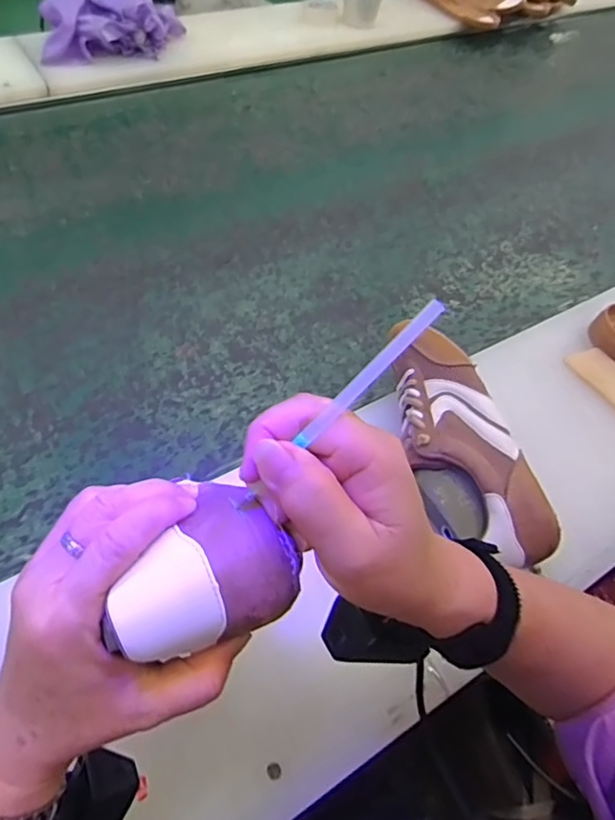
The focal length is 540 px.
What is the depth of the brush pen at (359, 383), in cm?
22.8
